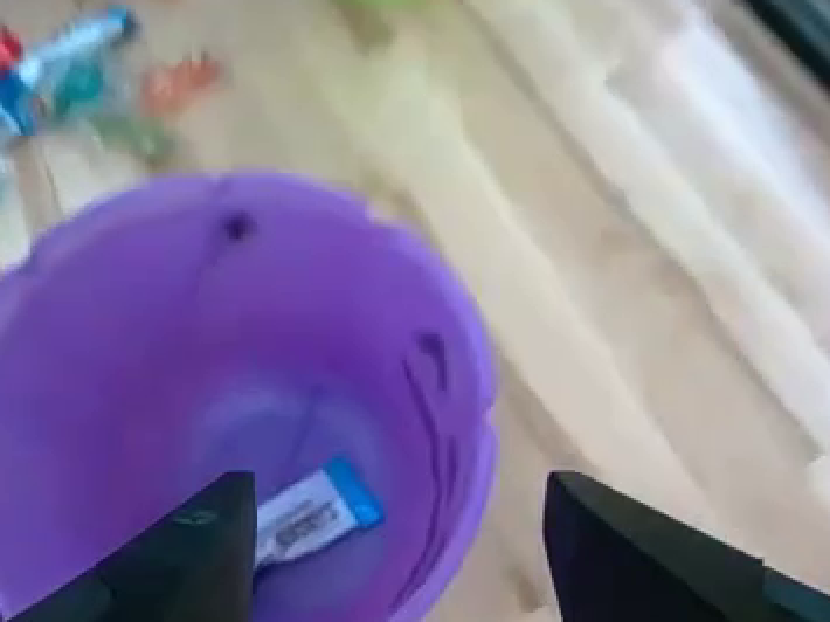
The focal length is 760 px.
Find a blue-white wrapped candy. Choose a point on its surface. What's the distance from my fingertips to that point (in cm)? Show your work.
Where the fingertips would meet: pixel (421, 511), depth ≈ 10.9 cm
Blue-white wrapped candy: pixel (309, 517), depth ≈ 33.4 cm
Ahead = object depth − fingertip depth = 33.4 − 10.9 = 22.5 cm
Right of the fingertips ≈ -2.7 cm
Down from the fingertips ≈ 4.1 cm
Straight-line distance = √(ahead² + right² + down²) = √(22.5² + (-2.7)² + 4.1²) = 23.0 cm
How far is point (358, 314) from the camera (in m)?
0.311
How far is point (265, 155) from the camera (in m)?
0.431
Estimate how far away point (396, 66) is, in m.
0.446
